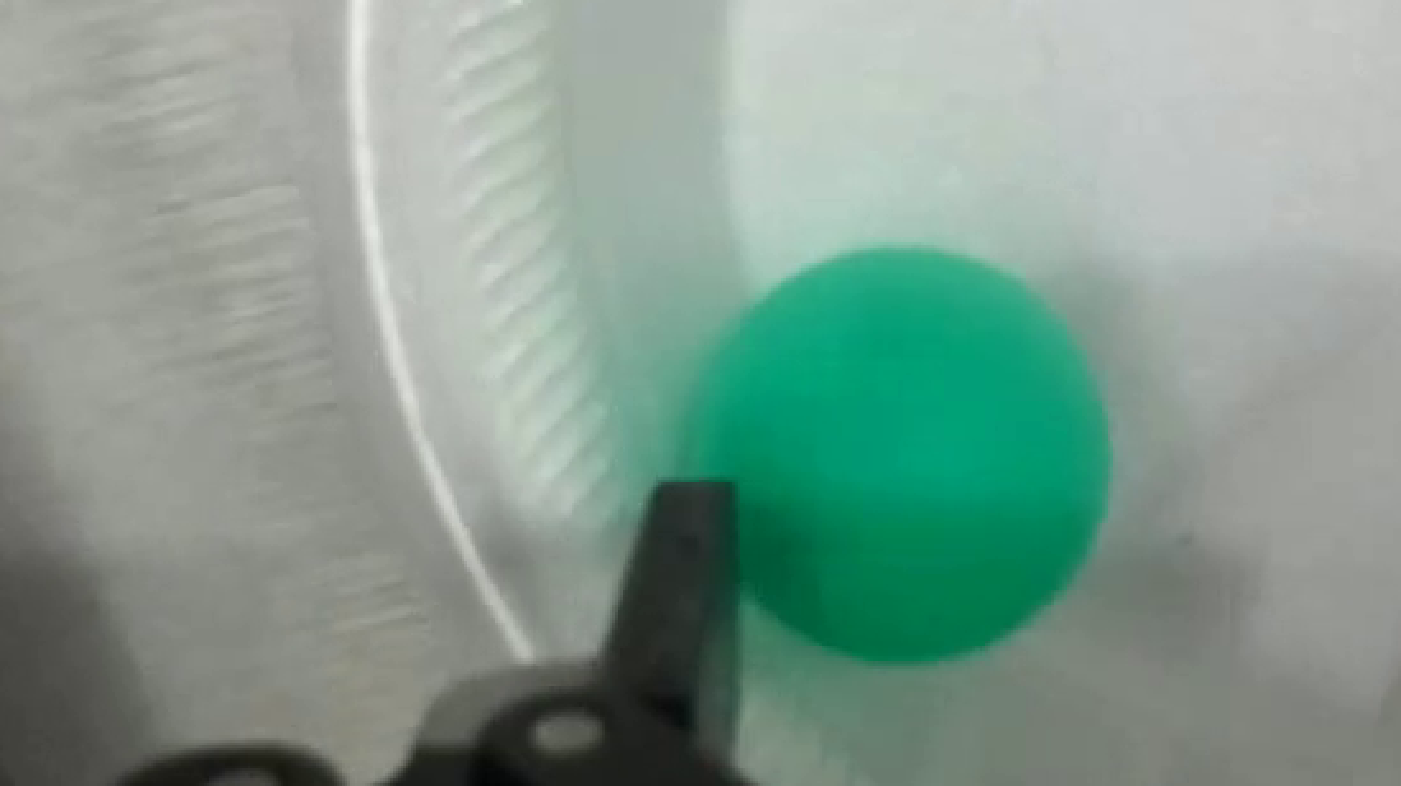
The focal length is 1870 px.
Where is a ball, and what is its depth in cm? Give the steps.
Location: (904, 455)
Edges: (814, 266), (989, 644)
Size in pixels = √((989 - 814)² + (644 - 266)²) = 417 px
Actual size ≈ 4.0 cm
Depth = focal length × actual size / size in pixels = 1870 × 4.0 / 417 = 17.9 cm
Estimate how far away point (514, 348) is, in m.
0.183
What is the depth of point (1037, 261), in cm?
19.6
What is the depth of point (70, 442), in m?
0.204
